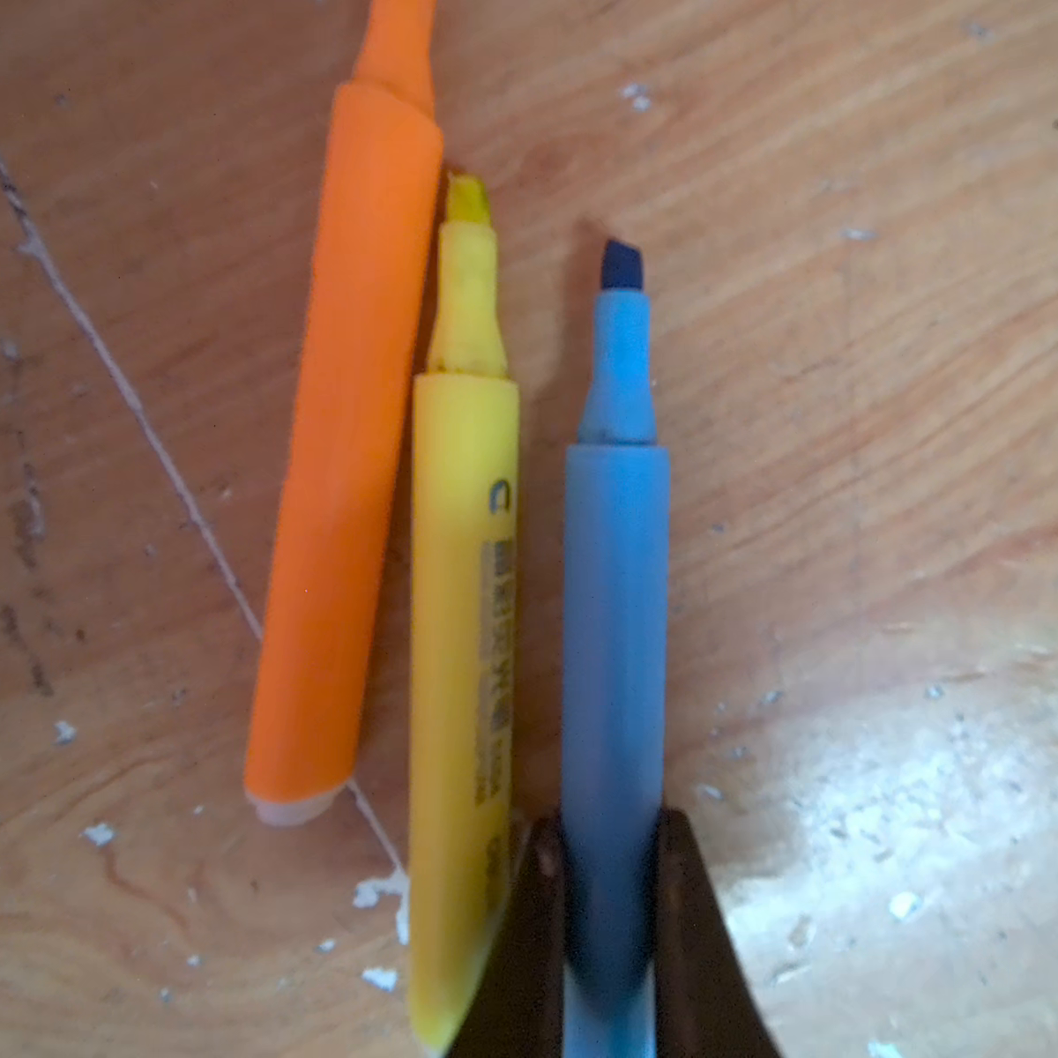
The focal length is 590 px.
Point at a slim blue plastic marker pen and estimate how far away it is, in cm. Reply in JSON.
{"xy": [615, 596], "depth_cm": 8.0}
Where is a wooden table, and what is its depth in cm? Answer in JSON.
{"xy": [1024, 413], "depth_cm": 8.9}
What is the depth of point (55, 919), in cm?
10.8
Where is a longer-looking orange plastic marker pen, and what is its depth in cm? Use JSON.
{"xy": [345, 459], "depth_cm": 8.4}
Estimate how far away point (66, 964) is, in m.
0.109
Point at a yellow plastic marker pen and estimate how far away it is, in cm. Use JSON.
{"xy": [464, 596], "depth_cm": 8.4}
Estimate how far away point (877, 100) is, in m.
0.086
